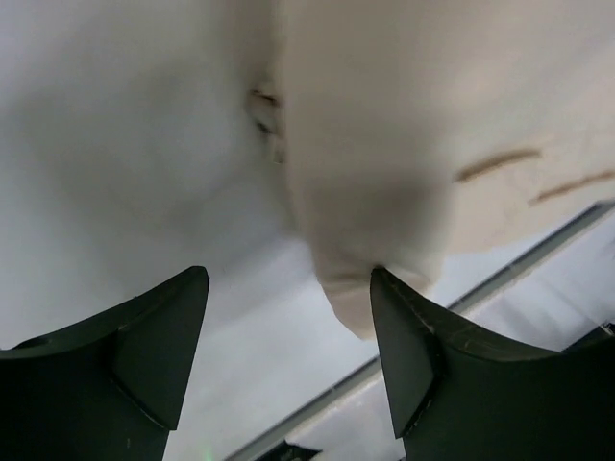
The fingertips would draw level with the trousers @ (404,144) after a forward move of 2.4 cm.
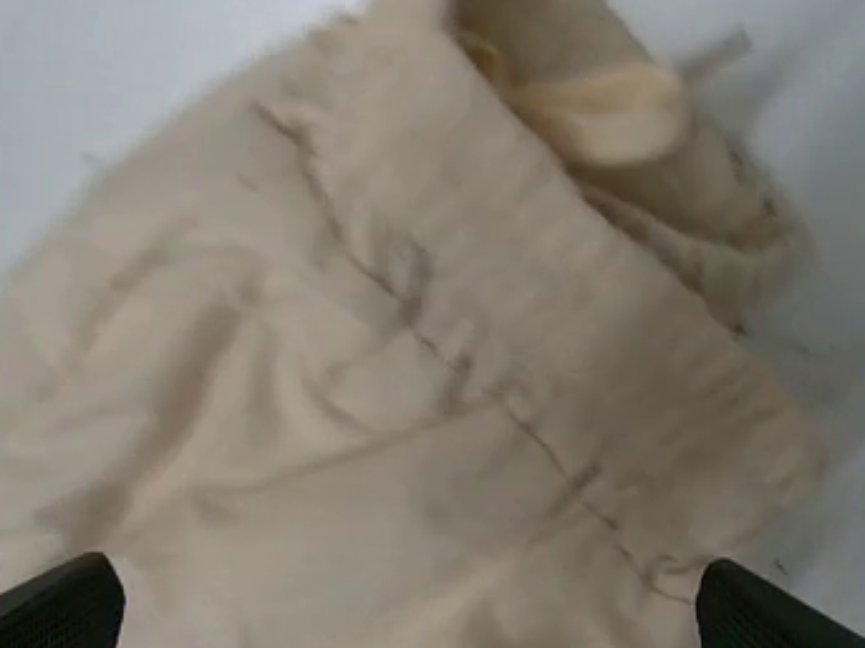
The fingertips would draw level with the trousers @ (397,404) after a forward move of 8.2 cm.
